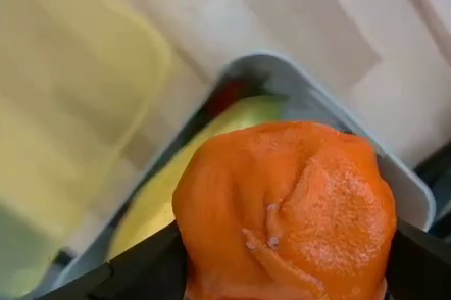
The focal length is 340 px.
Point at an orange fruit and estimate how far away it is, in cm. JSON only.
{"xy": [282, 223], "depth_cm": 8.6}
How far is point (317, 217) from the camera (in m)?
0.088
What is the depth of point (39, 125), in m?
0.230
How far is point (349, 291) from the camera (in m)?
0.089
